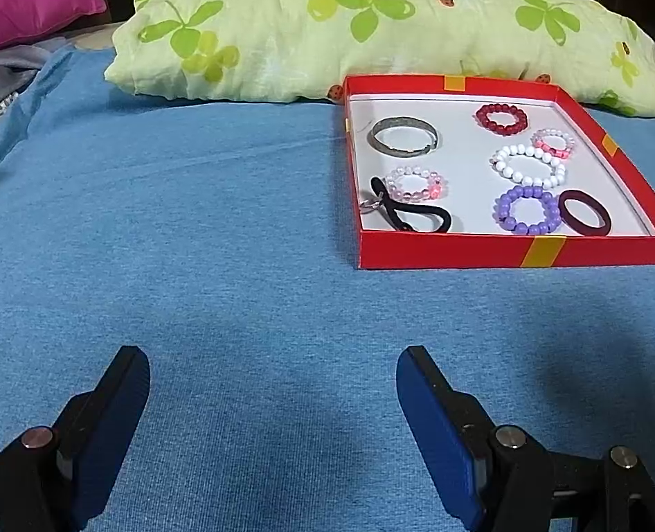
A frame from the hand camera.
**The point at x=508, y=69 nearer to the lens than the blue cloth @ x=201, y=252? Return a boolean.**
false

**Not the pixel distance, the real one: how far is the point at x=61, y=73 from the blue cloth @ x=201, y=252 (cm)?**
48

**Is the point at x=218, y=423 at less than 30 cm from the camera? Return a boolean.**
true

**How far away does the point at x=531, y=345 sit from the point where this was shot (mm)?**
227

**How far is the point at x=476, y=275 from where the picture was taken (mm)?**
266

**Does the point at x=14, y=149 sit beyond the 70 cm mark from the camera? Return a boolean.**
false

